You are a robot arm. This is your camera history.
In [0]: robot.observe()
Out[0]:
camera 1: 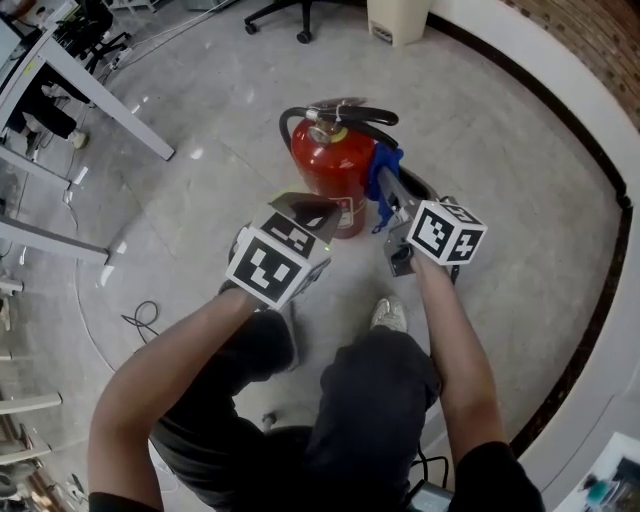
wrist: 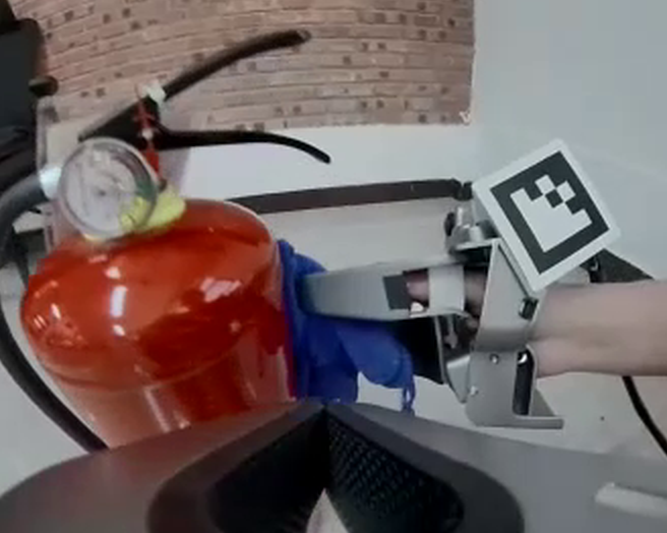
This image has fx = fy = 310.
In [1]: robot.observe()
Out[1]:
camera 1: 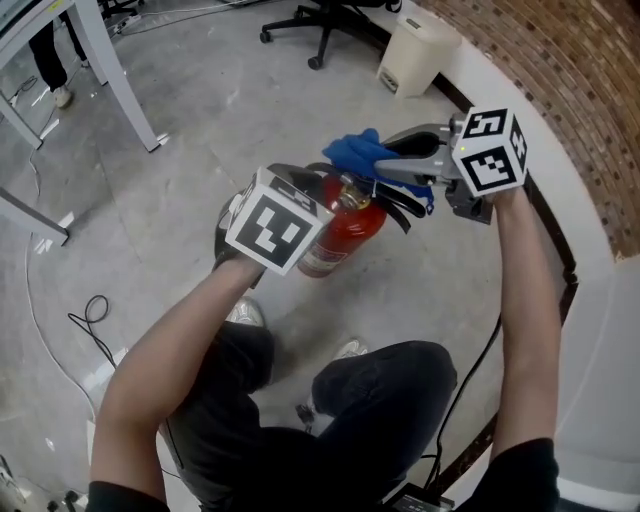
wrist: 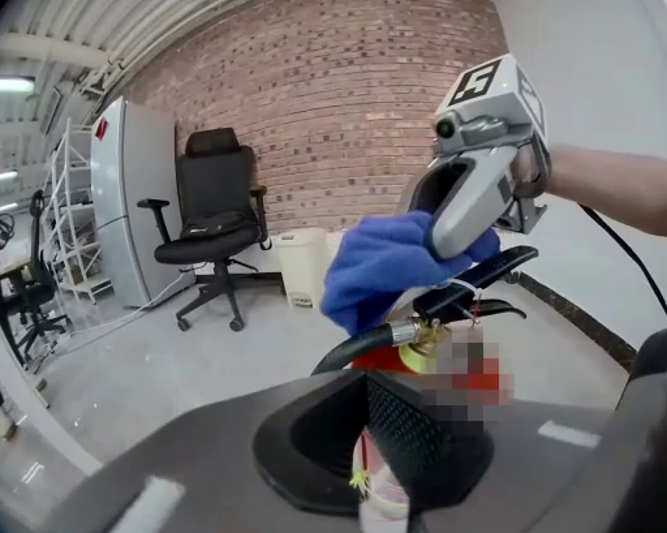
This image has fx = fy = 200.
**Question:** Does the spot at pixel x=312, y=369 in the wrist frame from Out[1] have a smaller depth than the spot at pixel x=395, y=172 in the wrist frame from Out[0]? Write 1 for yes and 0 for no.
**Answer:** 1

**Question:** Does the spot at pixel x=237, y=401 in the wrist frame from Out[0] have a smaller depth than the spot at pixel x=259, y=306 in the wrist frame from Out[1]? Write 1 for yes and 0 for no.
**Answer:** 1

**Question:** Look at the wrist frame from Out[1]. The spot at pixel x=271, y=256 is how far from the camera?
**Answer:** 130.0 centimetres

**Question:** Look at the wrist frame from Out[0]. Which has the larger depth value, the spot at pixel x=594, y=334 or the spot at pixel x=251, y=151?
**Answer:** the spot at pixel x=251, y=151

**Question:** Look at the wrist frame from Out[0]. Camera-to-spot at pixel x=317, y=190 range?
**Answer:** 128.3 centimetres

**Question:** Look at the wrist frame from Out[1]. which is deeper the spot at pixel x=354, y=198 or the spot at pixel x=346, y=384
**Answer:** the spot at pixel x=354, y=198

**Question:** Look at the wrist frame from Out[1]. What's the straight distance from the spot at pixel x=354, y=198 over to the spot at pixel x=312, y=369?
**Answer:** 101.1 centimetres

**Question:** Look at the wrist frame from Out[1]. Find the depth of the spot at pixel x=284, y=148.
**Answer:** 121.3 centimetres

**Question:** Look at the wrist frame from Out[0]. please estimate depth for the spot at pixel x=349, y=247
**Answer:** 104.3 centimetres

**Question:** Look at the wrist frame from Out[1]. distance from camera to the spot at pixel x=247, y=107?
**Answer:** 116.5 centimetres

